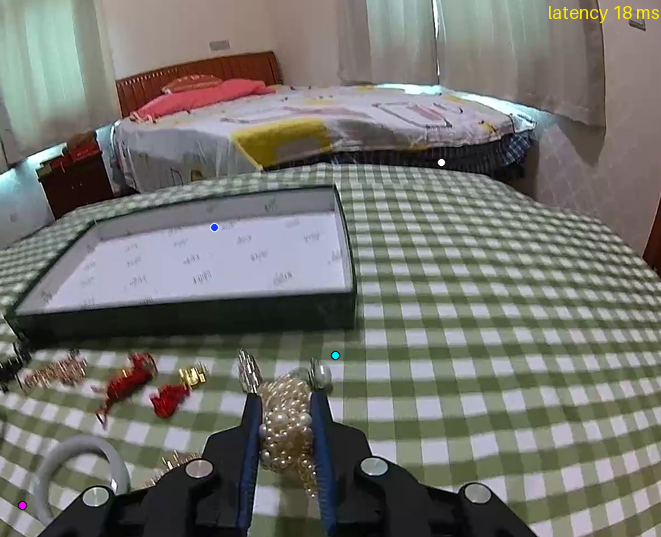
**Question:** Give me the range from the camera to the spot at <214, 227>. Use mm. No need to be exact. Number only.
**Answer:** 394

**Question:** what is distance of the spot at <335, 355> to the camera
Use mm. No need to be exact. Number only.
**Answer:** 219

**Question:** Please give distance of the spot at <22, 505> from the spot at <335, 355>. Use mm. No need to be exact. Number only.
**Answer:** 238

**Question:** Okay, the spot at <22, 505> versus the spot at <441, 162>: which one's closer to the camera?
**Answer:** spot at <22, 505>

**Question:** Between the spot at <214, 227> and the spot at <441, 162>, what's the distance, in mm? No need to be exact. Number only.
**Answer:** 842

